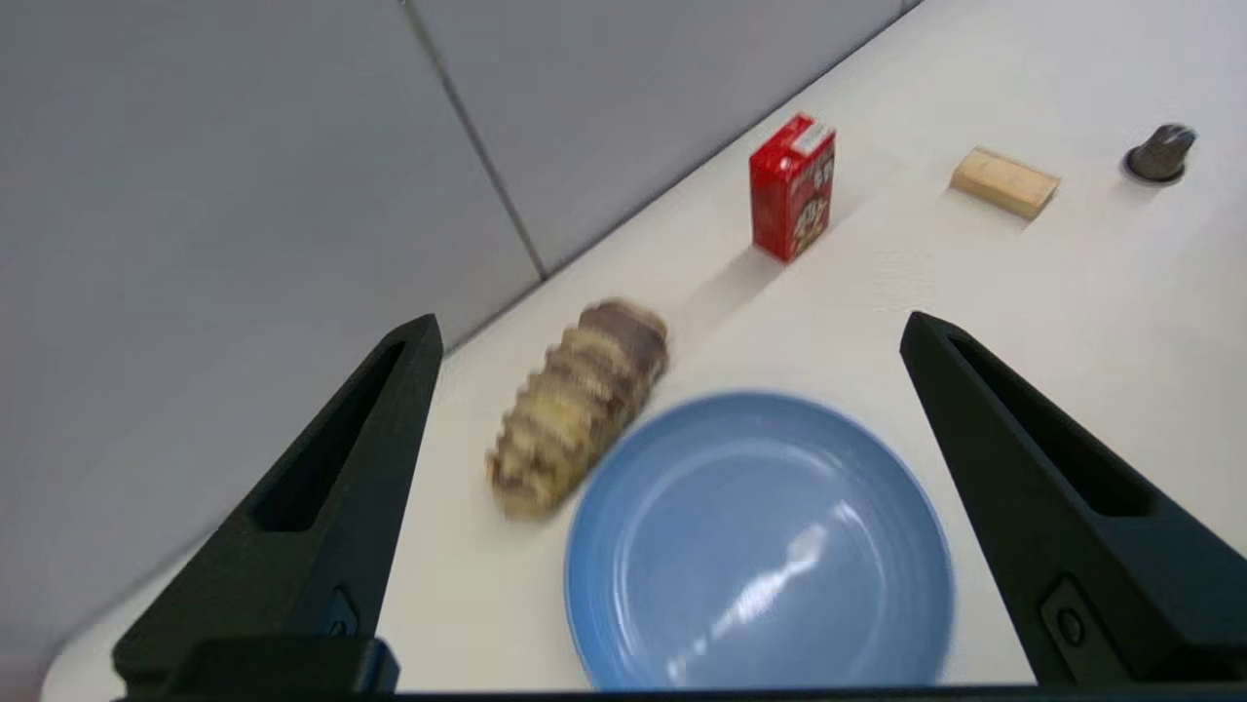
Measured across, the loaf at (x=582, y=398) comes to 6.7 cm.
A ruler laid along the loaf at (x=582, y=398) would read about 15.4 cm.
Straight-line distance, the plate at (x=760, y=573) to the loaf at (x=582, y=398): 14.4 cm.
